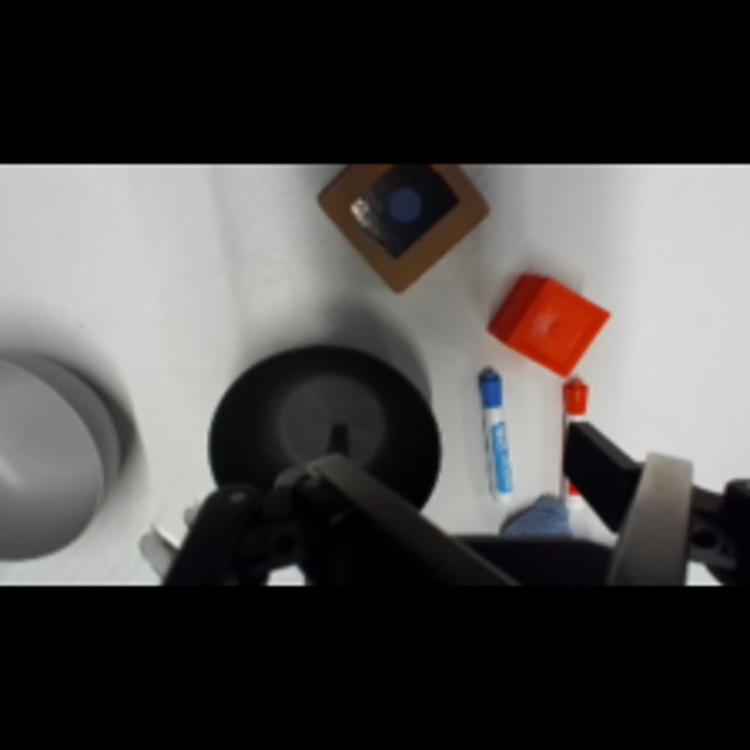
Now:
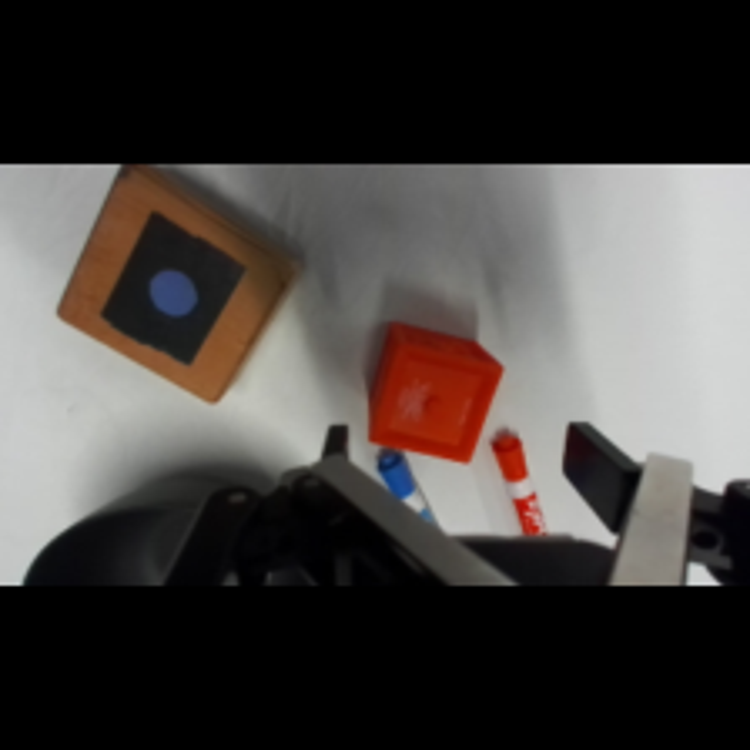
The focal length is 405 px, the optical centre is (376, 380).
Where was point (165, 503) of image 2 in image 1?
[355, 350]
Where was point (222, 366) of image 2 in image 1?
[416, 267]
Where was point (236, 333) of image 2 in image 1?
[435, 245]
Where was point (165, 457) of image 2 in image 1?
[323, 333]
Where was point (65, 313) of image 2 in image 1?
[324, 199]
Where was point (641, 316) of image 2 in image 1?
[690, 316]
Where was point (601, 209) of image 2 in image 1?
[685, 234]
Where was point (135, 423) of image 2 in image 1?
[311, 301]
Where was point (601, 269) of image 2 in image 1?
[673, 276]
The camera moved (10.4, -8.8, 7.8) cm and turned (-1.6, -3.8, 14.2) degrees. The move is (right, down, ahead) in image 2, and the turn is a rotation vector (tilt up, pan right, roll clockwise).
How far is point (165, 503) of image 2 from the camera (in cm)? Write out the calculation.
Match in image 1: (355, 350)
Lens distortion: small
Corrected for the turn = (355, 350) rotated by (1.6, 3.8, -14.2) degrees = (373, 342)
Disparity in x = 373 − 165 = 208 px
Pixels from centre = 373 − 376 = -3 px
Depth = (focal length × move right − pixels from centre × move ahead) / disparity = (405 × 10.4 − (-3) × 7.8) / 208 = (4212 − (-23.4)) / 208 = 4235.4 / 208 = 20.4 cm
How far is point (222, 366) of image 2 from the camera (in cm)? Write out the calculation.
Match in image 1: (416, 267)
Lens distortion: small
Corrected for the turn = (416, 267) rotated by (1.6, 3.8, -14.2) degrees = (413, 244)
Disparity in x = 413 − 222 = 191 px
Pixels from centre = 413 − 376 = 37 px
Depth = (focal length × move right − pixels from centre × move ahead) / disparity = (405 × 10.4 − 37 × 7.8) / 191 = (4212 − 288.6) / 191 = 3923.4 / 191 = 20.5 cm
